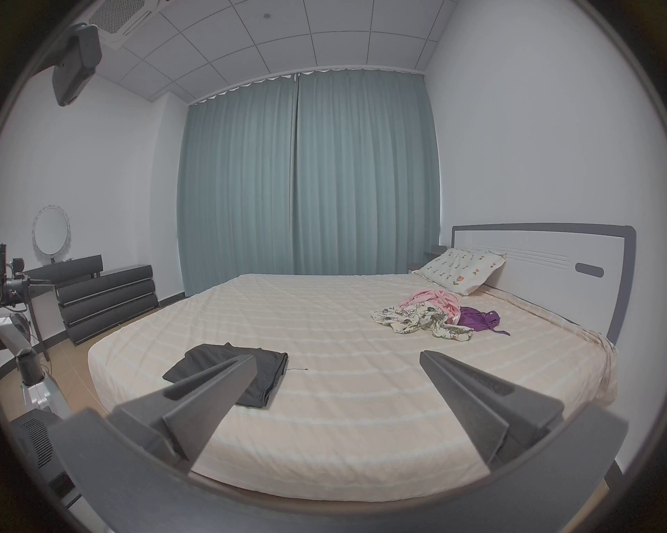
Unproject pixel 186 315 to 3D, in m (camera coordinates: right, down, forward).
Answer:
(-0.714, 0.235, 0.712)

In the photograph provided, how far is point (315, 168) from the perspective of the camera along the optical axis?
5.852ft

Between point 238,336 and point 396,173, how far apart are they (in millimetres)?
1991

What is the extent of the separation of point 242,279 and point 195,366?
1172 mm

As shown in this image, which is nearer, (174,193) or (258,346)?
(258,346)

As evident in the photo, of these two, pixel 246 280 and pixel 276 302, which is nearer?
pixel 276 302

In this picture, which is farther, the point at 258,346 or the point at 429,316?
the point at 429,316

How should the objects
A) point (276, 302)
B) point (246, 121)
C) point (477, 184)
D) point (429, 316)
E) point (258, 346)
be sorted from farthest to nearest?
1. point (246, 121)
2. point (477, 184)
3. point (276, 302)
4. point (429, 316)
5. point (258, 346)

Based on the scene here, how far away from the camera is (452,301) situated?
64.8cm

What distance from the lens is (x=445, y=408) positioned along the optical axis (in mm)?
283

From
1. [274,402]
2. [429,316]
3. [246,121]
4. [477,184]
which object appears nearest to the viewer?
[274,402]

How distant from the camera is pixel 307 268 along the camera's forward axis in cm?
197.7

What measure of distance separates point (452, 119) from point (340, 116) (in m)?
1.187

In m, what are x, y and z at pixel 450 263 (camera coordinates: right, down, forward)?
(0.925, -0.030, 1.274)

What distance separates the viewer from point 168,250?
1.849 meters

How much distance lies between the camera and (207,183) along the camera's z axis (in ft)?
6.136

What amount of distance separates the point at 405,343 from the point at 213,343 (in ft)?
2.183

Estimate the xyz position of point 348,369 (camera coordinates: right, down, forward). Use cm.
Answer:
(4.2, 27.9, 44.9)

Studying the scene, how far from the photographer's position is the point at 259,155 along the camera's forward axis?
1789 millimetres

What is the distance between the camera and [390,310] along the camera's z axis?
0.731 meters

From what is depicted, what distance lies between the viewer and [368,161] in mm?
1740

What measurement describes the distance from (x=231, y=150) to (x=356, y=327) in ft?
7.898

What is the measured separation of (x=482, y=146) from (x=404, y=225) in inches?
42.19
